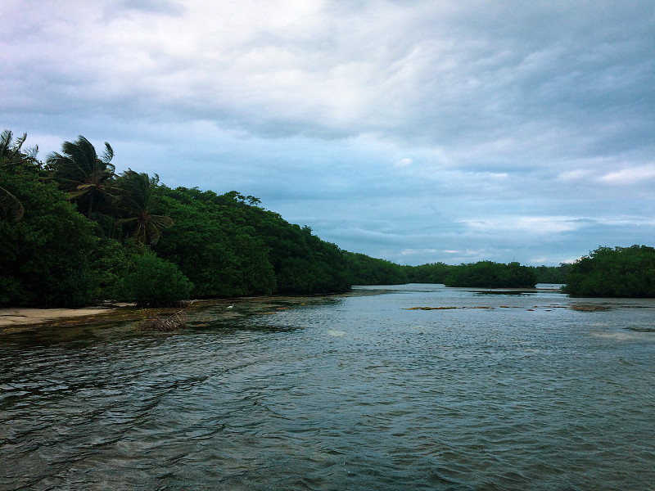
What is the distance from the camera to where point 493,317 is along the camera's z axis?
1709 inches

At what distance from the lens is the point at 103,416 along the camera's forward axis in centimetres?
1077

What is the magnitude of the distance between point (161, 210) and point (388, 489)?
59157 millimetres

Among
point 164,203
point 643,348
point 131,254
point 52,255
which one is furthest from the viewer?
point 164,203

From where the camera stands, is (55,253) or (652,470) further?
(55,253)

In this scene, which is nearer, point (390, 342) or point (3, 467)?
point (3, 467)

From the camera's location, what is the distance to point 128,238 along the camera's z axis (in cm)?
5288

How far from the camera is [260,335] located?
88.2 feet

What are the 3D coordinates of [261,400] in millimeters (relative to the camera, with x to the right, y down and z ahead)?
(-1933, 4552, 12664)

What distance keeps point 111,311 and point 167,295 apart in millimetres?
6299

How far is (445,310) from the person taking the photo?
5312cm

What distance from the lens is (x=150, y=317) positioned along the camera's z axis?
3391cm

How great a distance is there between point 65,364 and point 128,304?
31.8m

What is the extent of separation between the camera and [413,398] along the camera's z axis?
43.0 feet

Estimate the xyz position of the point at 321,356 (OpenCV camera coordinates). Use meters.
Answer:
(-0.29, 5.25, 20.44)

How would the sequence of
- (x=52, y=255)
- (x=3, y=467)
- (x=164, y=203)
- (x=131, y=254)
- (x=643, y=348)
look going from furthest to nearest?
(x=164, y=203), (x=131, y=254), (x=52, y=255), (x=643, y=348), (x=3, y=467)

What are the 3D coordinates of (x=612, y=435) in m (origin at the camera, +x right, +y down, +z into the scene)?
(6.63, 4.42, 10.03)

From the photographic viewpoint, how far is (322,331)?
3061 cm

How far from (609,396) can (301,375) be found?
10142 mm

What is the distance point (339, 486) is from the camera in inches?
291

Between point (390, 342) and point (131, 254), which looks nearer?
point (390, 342)

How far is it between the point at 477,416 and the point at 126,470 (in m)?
8.43

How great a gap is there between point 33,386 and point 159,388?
3723 mm
